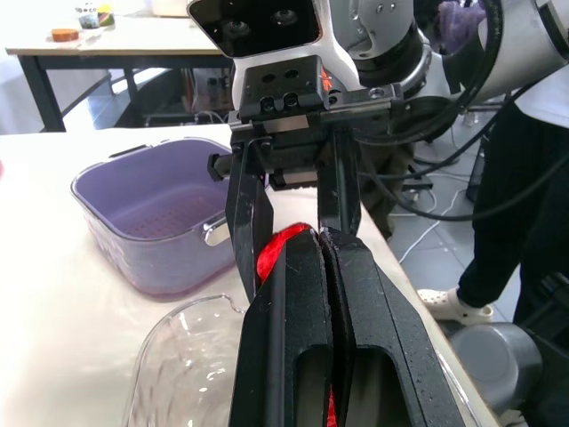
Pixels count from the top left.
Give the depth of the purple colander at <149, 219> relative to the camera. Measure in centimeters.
37.4
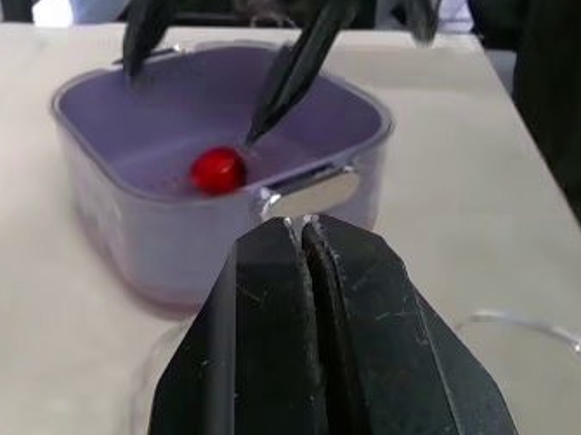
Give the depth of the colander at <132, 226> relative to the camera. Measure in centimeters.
30.3
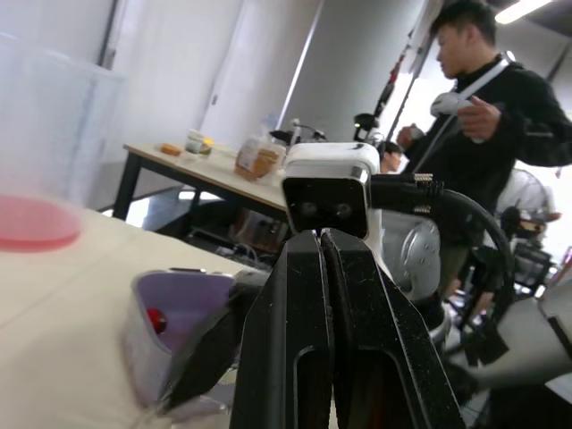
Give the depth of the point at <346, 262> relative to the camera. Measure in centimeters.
7.2
